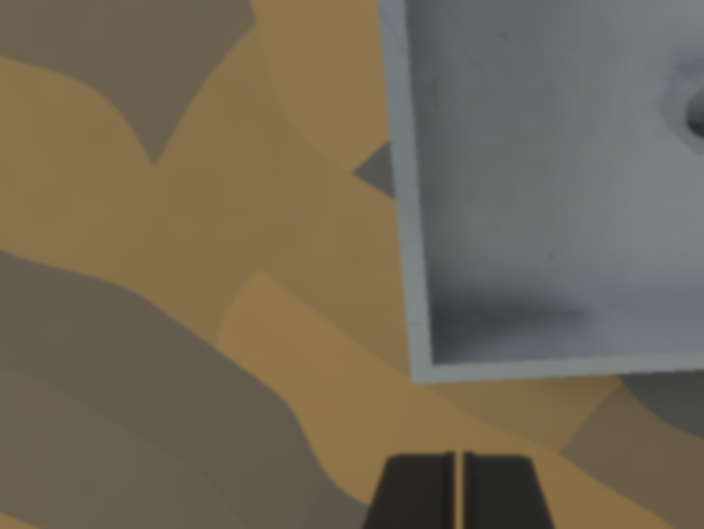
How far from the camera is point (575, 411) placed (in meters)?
0.181

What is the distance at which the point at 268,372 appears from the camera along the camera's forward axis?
0.597 ft

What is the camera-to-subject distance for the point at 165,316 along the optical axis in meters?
0.177

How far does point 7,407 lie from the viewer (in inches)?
7.50

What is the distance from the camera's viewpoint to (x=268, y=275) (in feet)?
0.561

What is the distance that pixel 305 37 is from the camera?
149mm

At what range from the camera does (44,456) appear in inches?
7.73
